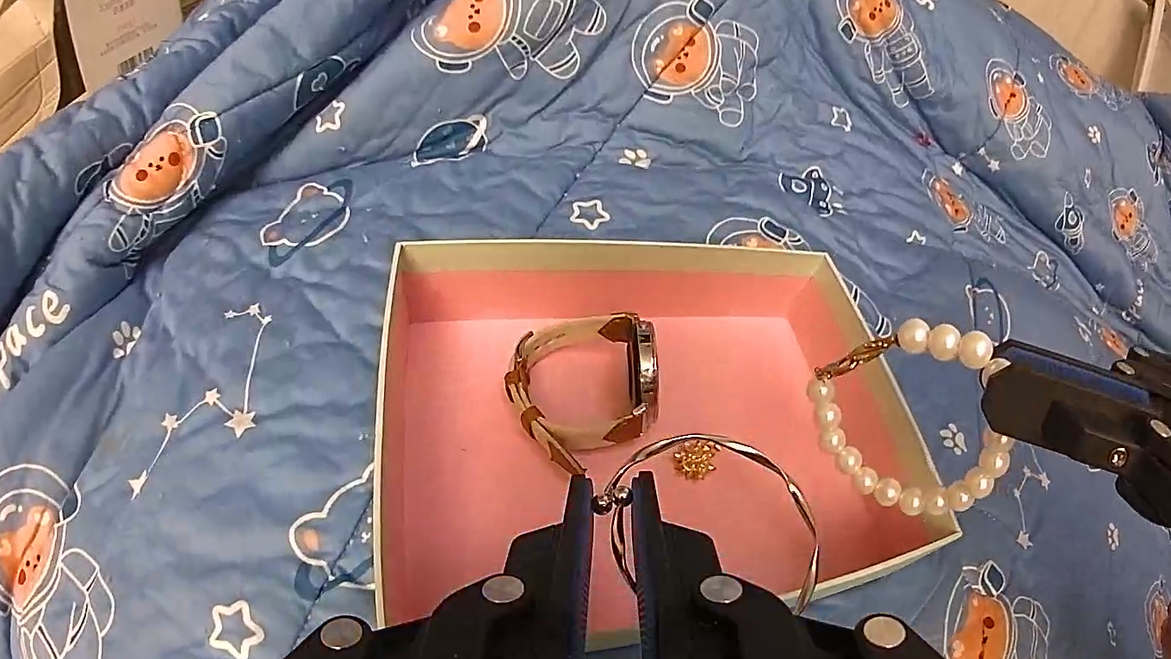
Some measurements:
Question: If you rotated this photo by 180 degrees, would the watch be the lower of the two, compared with the gold charm?
Answer: yes

Question: Suppose the picture is drawn on a screen starting at its top row. Which shows up first, the gold charm or the watch?
Answer: the watch

